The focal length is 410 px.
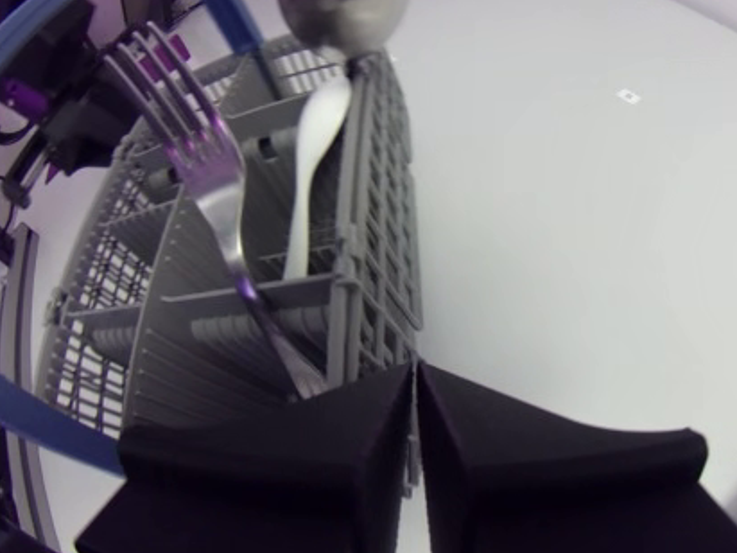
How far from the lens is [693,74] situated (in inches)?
10.02

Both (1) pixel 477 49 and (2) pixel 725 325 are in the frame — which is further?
(1) pixel 477 49

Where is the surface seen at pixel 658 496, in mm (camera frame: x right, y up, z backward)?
(34, -27, -34)

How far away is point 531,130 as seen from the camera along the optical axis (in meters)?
0.271

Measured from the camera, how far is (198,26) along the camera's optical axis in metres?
0.690

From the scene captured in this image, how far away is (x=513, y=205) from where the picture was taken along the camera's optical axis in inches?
9.56

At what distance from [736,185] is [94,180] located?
0.698m

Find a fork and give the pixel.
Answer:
(203,169)

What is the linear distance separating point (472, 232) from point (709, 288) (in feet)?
0.497

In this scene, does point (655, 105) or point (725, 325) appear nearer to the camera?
point (725, 325)

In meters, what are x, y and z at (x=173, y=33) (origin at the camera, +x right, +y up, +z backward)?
(-0.468, 0.544, -0.737)

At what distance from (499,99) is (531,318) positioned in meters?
0.192

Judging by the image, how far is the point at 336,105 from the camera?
0.173 metres

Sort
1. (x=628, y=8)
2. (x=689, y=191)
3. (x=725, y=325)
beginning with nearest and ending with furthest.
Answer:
(x=725, y=325) → (x=689, y=191) → (x=628, y=8)

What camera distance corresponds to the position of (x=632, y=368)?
0.173 m

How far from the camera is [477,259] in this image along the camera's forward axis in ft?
0.763

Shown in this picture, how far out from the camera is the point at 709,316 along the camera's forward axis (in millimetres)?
167

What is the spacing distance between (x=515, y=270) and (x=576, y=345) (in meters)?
0.056
